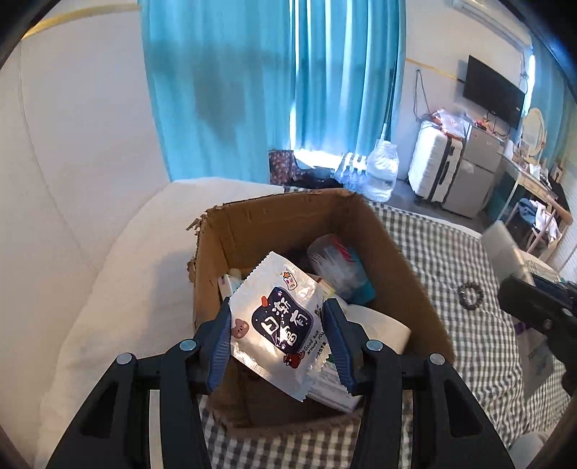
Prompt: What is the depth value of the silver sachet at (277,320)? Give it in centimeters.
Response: 10.6 centimeters

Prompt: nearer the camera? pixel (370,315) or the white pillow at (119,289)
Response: pixel (370,315)

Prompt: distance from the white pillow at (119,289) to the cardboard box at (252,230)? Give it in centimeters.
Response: 30.6 centimeters

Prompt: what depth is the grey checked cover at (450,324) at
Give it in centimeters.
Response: 29.8 centimeters

